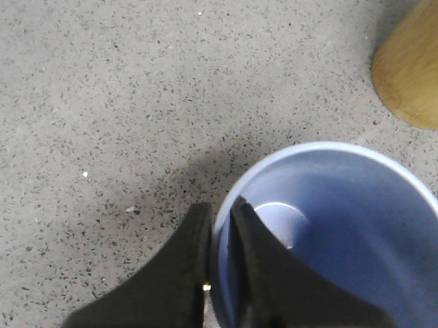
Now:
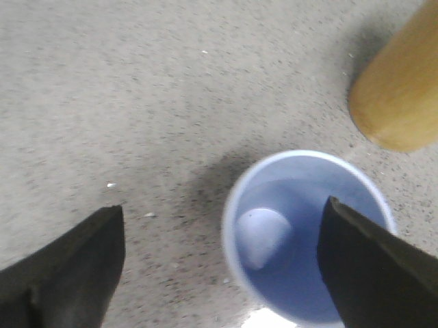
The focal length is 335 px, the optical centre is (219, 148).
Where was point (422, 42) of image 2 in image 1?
out of view
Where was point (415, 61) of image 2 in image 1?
out of view
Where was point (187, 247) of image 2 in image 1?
hidden
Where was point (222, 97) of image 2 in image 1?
[219, 67]
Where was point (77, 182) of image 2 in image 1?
[43, 169]
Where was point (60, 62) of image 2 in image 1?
[24, 26]
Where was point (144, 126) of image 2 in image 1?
[124, 102]
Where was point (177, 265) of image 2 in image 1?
hidden
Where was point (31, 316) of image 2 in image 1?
on the gripper
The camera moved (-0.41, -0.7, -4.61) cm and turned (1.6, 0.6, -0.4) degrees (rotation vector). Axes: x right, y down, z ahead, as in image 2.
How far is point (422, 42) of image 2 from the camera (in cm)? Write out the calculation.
Same point in image 1: out of view, so can't triangulate
Estimated depth: about 18.2 cm
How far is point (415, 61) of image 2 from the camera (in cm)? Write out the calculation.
Same point in image 1: out of view, so can't triangulate
Estimated depth: about 19.0 cm
